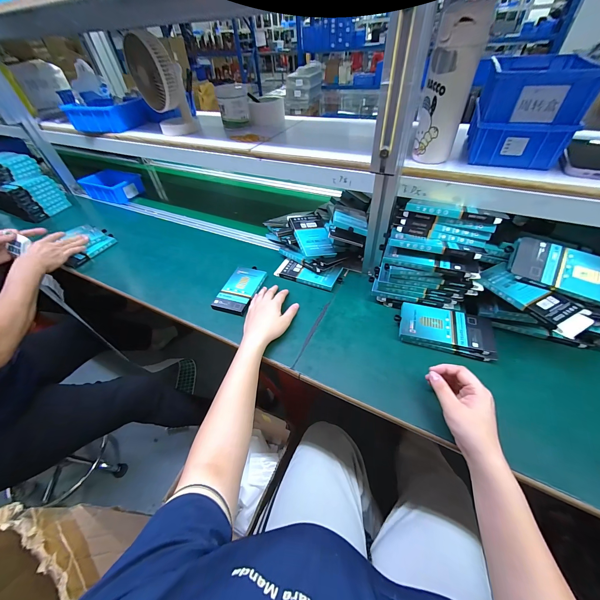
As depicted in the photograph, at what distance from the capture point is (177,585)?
0.188 meters

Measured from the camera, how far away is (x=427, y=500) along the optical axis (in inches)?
21.25

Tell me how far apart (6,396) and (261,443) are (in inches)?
27.97

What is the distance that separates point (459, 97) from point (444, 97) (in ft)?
0.080

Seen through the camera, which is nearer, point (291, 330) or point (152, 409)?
point (291, 330)

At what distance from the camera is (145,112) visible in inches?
31.58

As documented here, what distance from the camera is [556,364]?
1.451ft

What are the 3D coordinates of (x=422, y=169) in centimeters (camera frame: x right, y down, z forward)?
(21.7, -23.2, 45.9)

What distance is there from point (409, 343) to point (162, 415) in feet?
2.657

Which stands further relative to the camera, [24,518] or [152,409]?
[152,409]

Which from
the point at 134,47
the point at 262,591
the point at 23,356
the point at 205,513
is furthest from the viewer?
the point at 23,356

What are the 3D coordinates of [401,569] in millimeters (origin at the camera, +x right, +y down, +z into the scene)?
(168, 445, 427)

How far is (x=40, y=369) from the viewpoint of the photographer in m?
0.733

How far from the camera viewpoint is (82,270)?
0.708 metres

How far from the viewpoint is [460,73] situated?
378mm

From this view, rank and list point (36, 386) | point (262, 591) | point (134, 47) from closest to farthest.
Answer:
point (262, 591) → point (134, 47) → point (36, 386)

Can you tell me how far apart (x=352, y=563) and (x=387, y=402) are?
0.732 feet

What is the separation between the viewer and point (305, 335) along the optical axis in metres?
0.516

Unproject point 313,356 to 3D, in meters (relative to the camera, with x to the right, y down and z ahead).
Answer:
(0.025, 0.106, 0.486)

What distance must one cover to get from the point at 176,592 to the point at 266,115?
893 mm

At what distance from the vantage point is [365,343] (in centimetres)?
49.2

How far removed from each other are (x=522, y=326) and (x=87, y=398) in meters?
1.082
